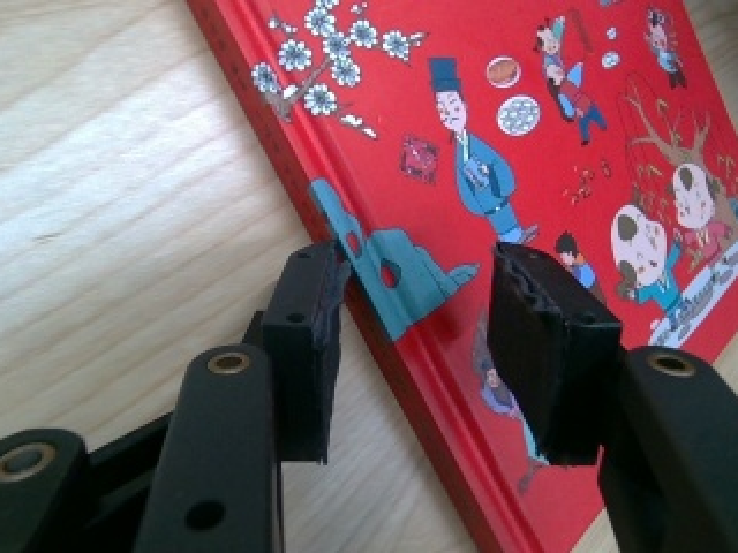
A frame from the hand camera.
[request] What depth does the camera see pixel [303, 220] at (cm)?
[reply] 10.9 centimeters
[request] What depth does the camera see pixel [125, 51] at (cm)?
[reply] 9.8 centimeters
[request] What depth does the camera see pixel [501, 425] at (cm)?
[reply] 10.6 centimeters
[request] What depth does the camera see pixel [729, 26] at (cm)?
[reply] 22.5 centimeters
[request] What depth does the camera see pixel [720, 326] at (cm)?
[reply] 17.1 centimeters
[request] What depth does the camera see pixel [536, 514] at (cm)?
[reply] 10.9 centimeters
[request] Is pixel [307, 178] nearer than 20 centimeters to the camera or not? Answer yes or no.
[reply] Yes
